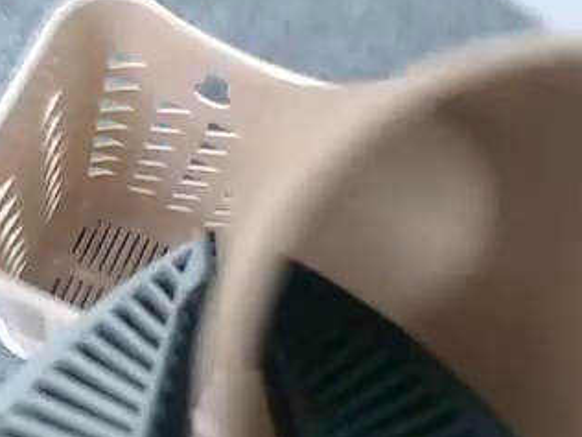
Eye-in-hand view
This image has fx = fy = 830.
Query: At what distance from the camera does the point at [361, 32] appear? Use inches. Just the number.
Result: 15
Query: At what distance from the camera does the point at [105, 340] appear? Use inches. Just the number.
Result: 4
Query: At what distance from the camera does the point at [150, 96] appear? Use inches. Just the number.
Result: 9
Query: At what distance from the camera does the point at [488, 15] appear? Use inches. Just the number.
Result: 15
Query: At what distance from the camera does the point at [391, 353] appear? Use inches. Just the number.
Result: 4
Query: At what distance from the camera does the point at [166, 106] appear? Use inches. Just the number.
Result: 9
Query: How far away does the point at [157, 336] sit from the point where this was shot? Use inches. Just the number.
Result: 4
